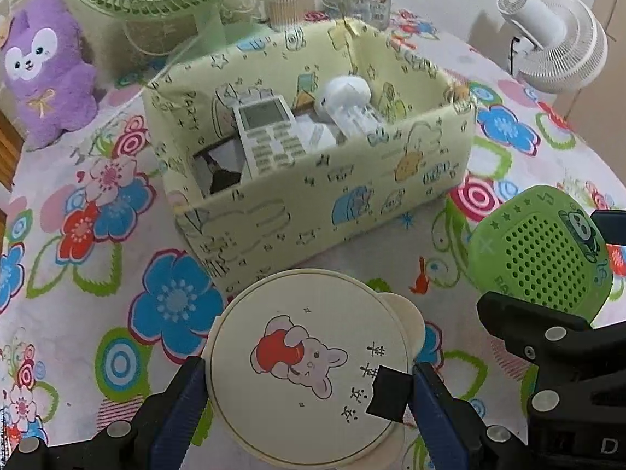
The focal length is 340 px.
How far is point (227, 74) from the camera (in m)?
0.230
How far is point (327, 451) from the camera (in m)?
0.101
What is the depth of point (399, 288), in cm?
23.0
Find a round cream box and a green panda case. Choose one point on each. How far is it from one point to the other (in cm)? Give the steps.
Round cream box: at (309, 366), depth ≈ 11.3 cm
Green panda case: at (541, 262), depth ≈ 12.7 cm
Difference across the image ≈ 11.3 cm
Depth difference = 12.7 − 11.3 = 1.4 cm
Total distance = √(difference across the image² + depth difference²) = √(11.3² + 1.4²) = 11.4 cm
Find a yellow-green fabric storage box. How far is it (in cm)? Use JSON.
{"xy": [320, 167], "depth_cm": 16.0}
